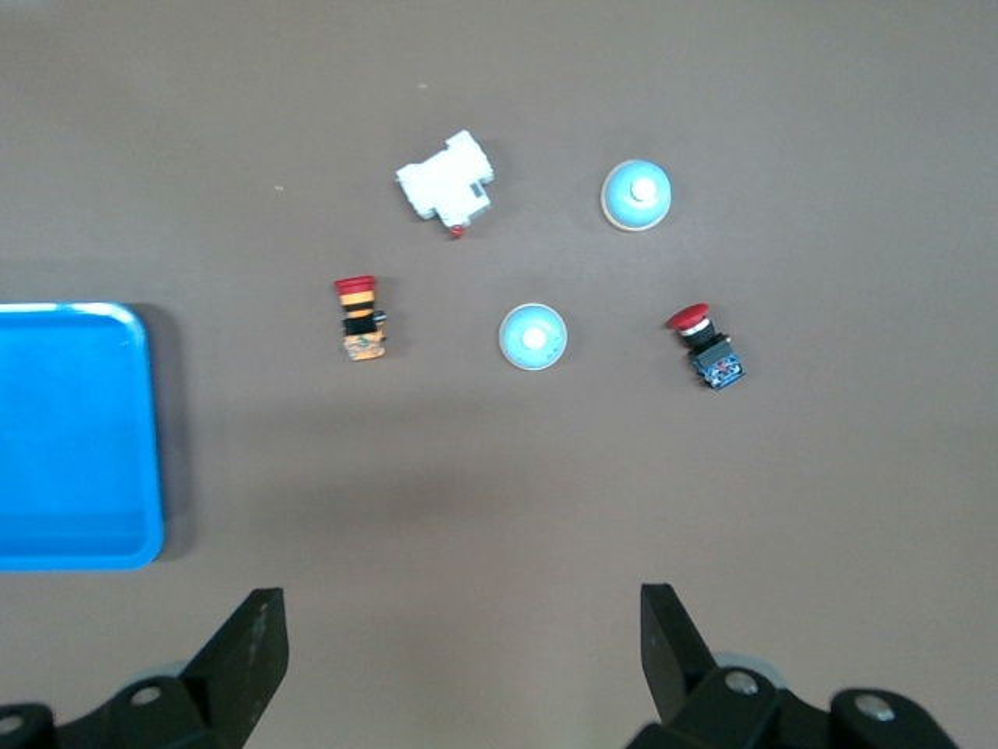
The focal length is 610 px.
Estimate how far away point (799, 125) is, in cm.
56.0
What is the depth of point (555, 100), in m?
0.563
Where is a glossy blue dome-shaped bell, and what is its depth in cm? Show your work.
Position in the image: (635, 198)
Endpoints: (601, 195), (671, 195)
Apparent span = 671 - 601 = 70 px
Physical span ≈ 6.3 cm
Depth = focal length * physical span / apparent span = 610 * 6.3 / 70 = 54.9 cm
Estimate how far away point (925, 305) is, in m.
0.577
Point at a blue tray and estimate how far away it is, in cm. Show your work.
Position in the image: (81, 507)
Endpoints: (81, 303), (81, 568)
Apparent span = 568 - 303 = 265 px
Physical span ≈ 26.2 cm
Depth = focal length * physical span / apparent span = 610 * 26.2 / 265 = 60.3 cm
